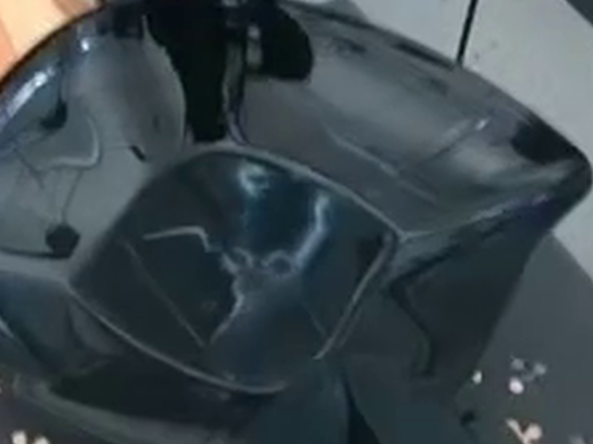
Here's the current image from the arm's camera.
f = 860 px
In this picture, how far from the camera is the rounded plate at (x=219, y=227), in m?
0.134 m.
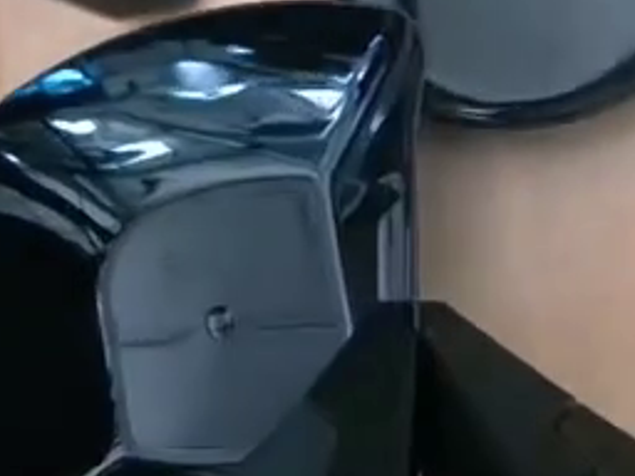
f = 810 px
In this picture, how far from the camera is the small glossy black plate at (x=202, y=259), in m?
0.111 m.
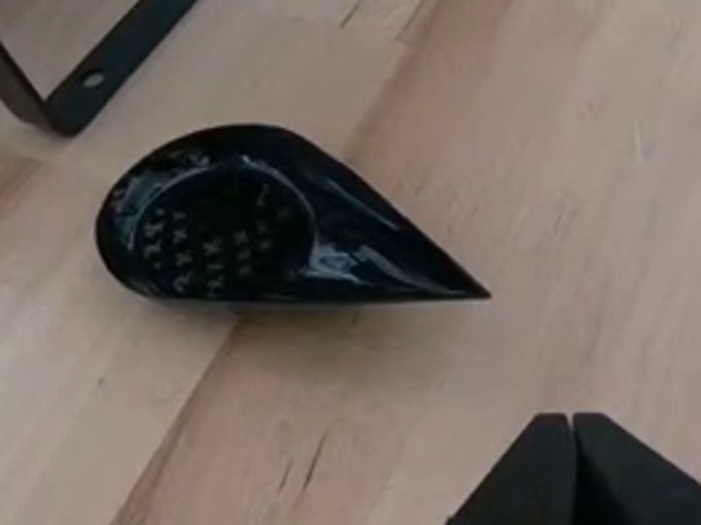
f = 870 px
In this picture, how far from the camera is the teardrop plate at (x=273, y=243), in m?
0.189 m.
